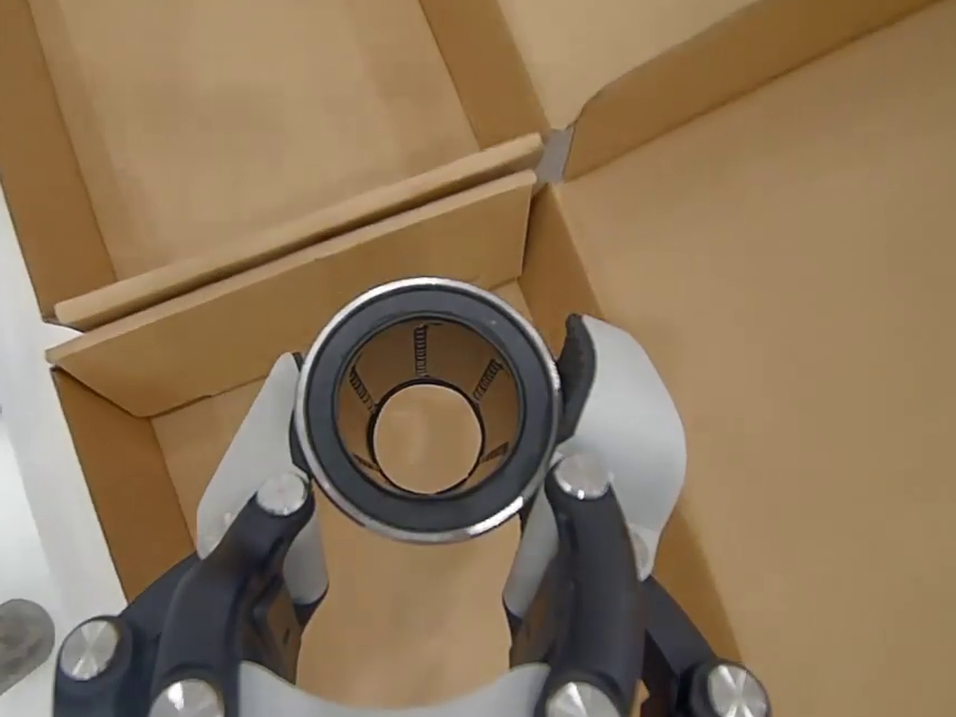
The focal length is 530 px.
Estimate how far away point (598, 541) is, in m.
0.076
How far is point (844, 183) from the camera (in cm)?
15.3
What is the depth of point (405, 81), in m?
0.270
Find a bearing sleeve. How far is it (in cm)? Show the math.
Pixel: (338, 471)
Edges: (412, 541), (443, 279)
Size in pixels = sqrt((443 - 412)**2 + (541 - 279)**2) = 264 px
Actual size ~ 4.8 cm
Distance from the camera = focal length * actual size / size in pixels = 530 * 4.8 / 264 = 9.6 cm
